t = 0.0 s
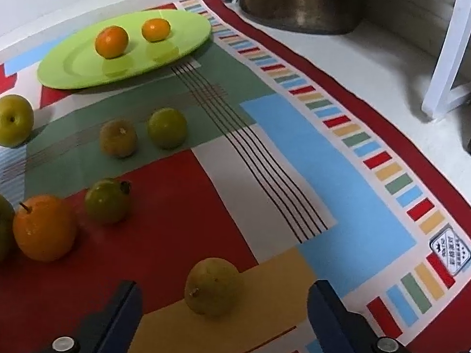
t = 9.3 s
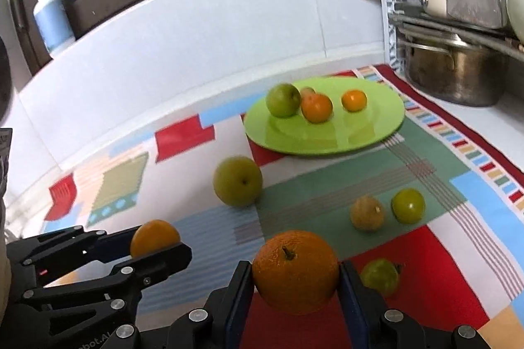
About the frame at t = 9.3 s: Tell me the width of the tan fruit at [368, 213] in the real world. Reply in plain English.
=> roughly 2.8 centimeters
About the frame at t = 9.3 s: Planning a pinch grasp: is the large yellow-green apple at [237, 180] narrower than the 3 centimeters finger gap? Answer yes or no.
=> no
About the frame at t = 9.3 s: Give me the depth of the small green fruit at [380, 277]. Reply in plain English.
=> Looks like 15.2 centimeters.
